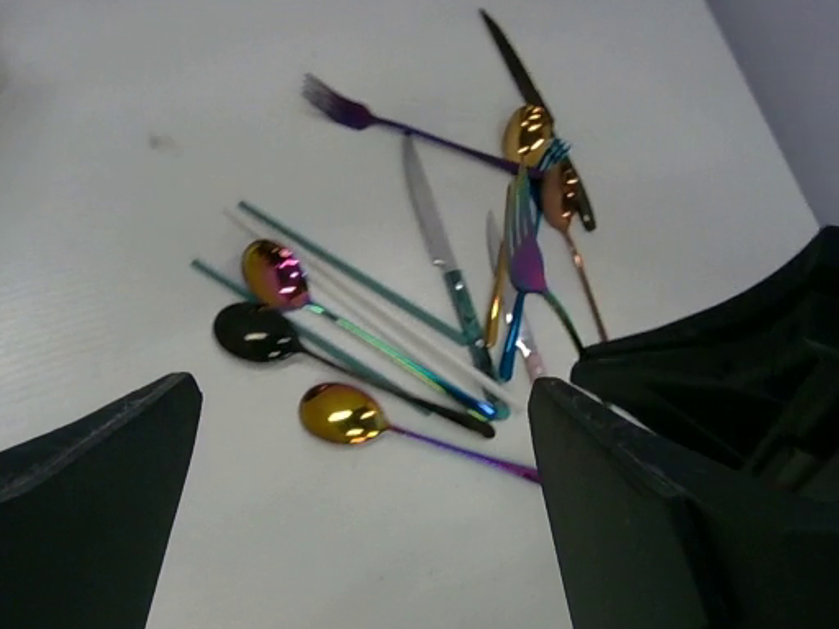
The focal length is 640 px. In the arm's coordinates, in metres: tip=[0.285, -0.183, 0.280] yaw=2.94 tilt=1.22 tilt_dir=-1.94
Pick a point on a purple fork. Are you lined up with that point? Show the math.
Purple fork: at (344, 110)
Where the gripper would land if it went straight down: (199, 464)
Offset right in the picture ≈ 0.080 m
Offset up in the picture ≈ 0.257 m
Picture right, in the arm's axes = (cos(yaw), sin(yaw)) = (cos(2.94), sin(2.94)) = (-0.980, 0.200)
Picture up, in the arm's axes = (-sin(yaw), cos(yaw)) = (-0.200, -0.980)
Move = offset right · picture right + offset up · picture up = 0.080 · (-0.980, 0.200) + 0.257 · (-0.200, -0.980) = (-0.130, -0.236) m
Goal = tip + move = (0.285, -0.183) + (-0.130, -0.236) = (0.155, -0.419) m
Length of the move = √((-0.130)² + (-0.236)²) = 0.269 m
Lined up (within 0.02 m)? 0.269 ≥ 0.02, so no
